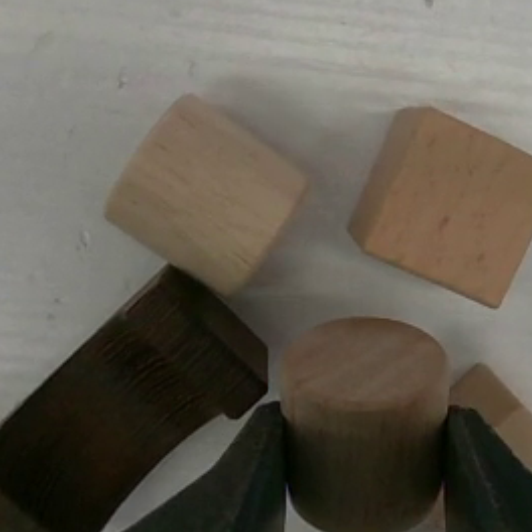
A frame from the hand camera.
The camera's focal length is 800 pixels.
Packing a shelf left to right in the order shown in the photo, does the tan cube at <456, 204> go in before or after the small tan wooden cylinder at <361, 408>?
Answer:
After
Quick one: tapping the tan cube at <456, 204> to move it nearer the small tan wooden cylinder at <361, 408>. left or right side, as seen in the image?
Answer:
Right
